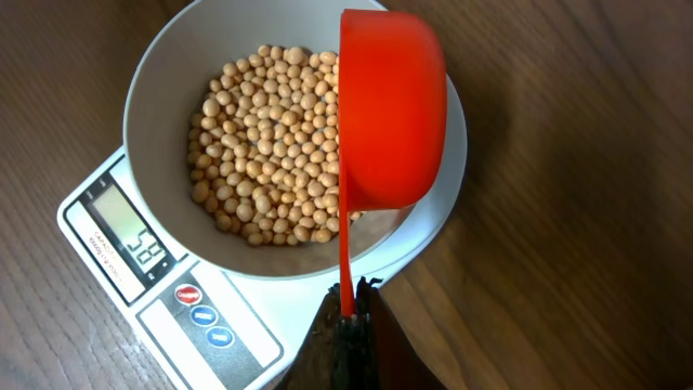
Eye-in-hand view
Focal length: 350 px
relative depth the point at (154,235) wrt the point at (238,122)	1 in
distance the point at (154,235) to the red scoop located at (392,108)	6 in
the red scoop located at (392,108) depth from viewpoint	3 in
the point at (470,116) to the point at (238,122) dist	5 in
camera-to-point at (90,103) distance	9 in
